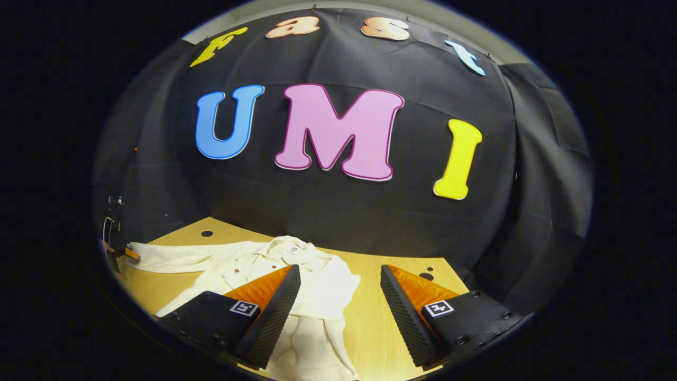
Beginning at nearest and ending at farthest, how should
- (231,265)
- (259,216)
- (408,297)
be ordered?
(408,297) < (231,265) < (259,216)

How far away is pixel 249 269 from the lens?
1.291 feet

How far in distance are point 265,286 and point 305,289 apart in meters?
0.334

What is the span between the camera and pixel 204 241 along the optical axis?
46.6 centimetres

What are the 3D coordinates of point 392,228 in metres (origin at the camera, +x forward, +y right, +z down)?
(0.542, 0.179, 0.128)

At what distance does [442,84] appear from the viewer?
0.369 m

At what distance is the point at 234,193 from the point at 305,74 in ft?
1.748

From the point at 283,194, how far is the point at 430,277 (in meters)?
0.599

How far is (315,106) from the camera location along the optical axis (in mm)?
415

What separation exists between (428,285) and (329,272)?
0.407 m

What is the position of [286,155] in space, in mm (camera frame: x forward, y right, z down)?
(471, -157, -130)

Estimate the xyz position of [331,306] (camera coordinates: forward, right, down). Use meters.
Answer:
(0.308, -0.018, 0.290)

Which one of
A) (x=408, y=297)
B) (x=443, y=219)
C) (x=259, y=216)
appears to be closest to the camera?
(x=408, y=297)

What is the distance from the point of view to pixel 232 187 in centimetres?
54.2

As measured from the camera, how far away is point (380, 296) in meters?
0.368

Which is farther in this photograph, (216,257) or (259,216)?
(259,216)

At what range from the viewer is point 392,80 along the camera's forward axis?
0.380m

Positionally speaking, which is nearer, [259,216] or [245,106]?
[245,106]

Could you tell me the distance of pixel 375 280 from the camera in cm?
44.7

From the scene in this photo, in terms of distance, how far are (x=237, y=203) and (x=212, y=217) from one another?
244 millimetres

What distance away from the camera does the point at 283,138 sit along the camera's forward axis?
45.4 cm

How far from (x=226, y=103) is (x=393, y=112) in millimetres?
557

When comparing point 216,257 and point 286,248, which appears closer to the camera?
point 216,257
